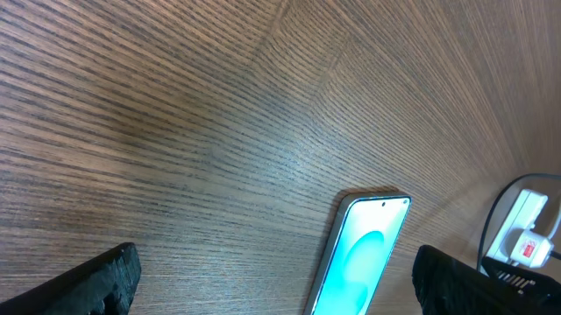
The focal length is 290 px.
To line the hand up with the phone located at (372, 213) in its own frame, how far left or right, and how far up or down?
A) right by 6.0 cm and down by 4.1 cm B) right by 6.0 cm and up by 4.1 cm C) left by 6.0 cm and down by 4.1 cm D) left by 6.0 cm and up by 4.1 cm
A) right by 6.0 cm and down by 4.1 cm
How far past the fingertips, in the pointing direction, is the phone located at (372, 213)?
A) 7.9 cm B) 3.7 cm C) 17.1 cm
A) 7.9 cm
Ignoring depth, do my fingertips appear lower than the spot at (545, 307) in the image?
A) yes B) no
B) no
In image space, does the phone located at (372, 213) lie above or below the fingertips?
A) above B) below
A) above
